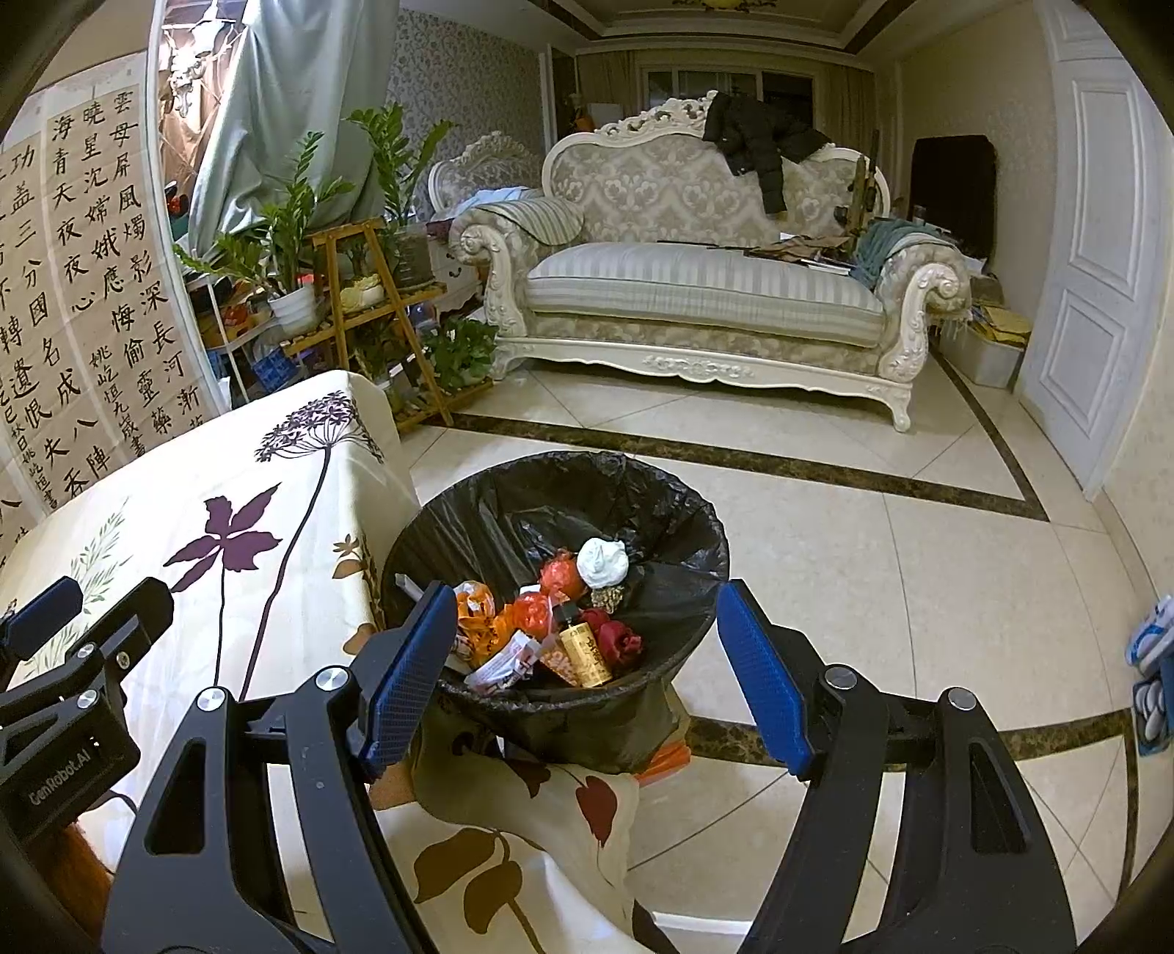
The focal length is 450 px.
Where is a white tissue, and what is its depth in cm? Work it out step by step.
Location: (601, 561)
Edges: (576, 567), (627, 556)
Span in pixels = √((627 - 576)² + (567 - 556)²) = 52 px
Actual span ≈ 4.0 cm
Distance = focal length × actual span / span in pixels = 450 × 4.0 / 52 = 34.6 cm
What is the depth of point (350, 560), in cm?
24.2
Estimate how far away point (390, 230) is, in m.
1.113
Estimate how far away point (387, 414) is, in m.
0.576
